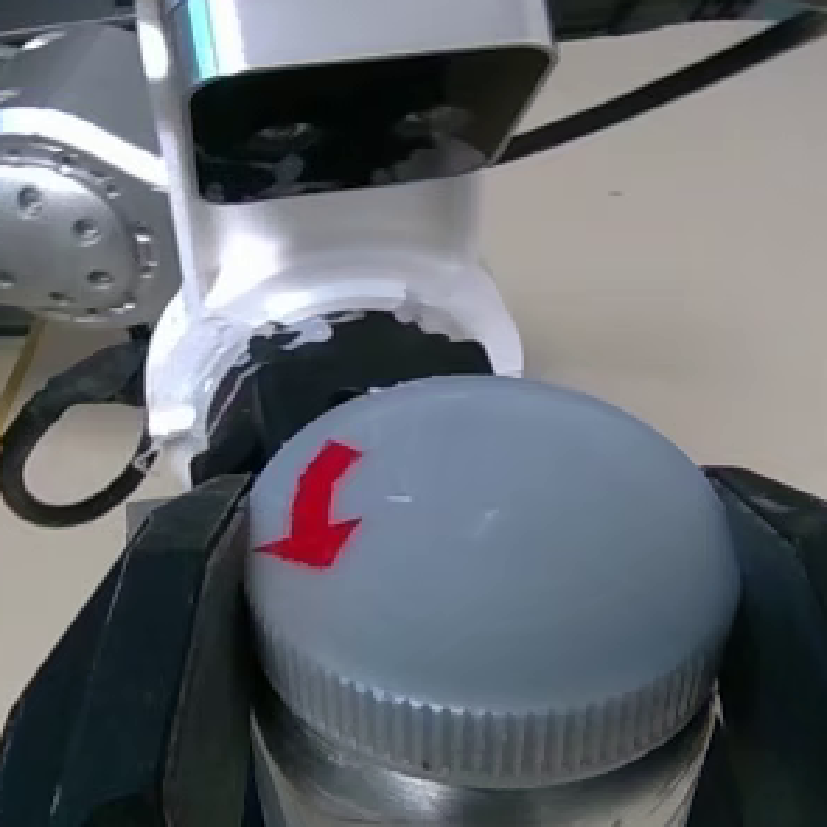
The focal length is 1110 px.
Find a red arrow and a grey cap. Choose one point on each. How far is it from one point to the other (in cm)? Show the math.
Red arrow: at (315, 536), depth ≈ 10.4 cm
Grey cap: at (491, 578), depth ≈ 9.7 cm
Offset across the image ≈ 1.6 cm
Depth offset = 10.4 − 9.7 = 0.7 cm
Straight-line distance = √(offset across the image² + depth offset²) = √(1.6² + 0.7²) = 1.7 cm
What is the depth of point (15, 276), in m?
0.227
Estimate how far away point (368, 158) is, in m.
0.162
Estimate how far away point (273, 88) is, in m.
0.137
